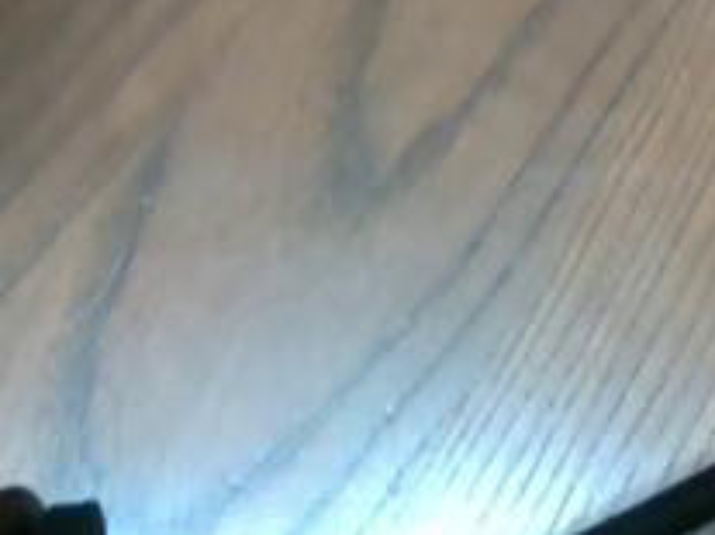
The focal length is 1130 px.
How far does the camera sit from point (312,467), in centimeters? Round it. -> Around 27cm.
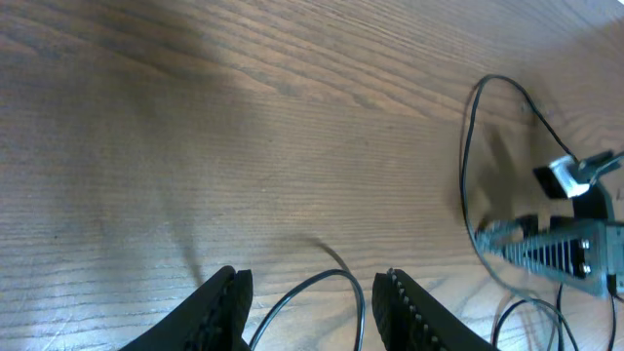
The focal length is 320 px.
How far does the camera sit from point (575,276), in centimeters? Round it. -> Around 28cm.
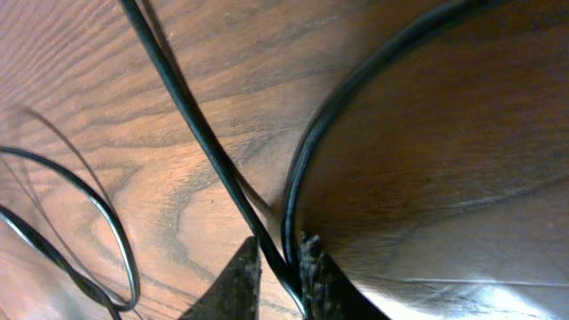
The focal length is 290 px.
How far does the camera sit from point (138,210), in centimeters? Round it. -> Around 14cm.
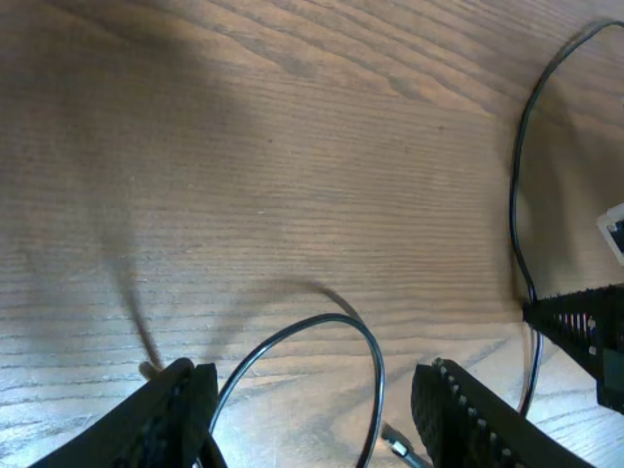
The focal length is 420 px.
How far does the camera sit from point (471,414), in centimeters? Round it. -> Around 7cm.
